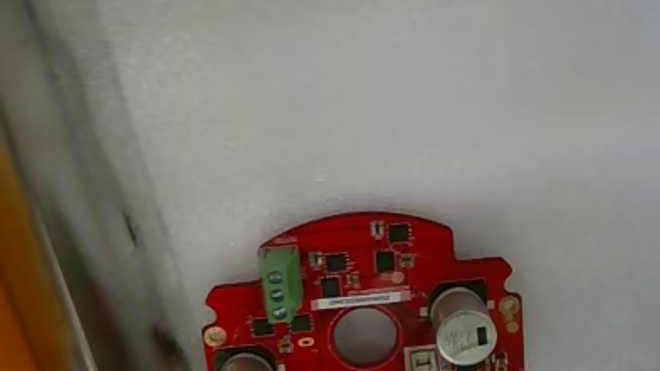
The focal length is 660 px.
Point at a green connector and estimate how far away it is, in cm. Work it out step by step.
Pixel: (281, 274)
Edge pixels: (277, 249), (287, 321)
Size in pixels = √((287 - 277)² + (321 - 249)²) = 73 px
Actual size ≈ 2.0 cm
Distance = focal length · actual size / size in pixels = 660 · 2.0 / 73 = 18.1 cm
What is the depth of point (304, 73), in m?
0.168
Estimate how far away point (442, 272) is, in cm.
18.7
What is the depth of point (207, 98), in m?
0.168
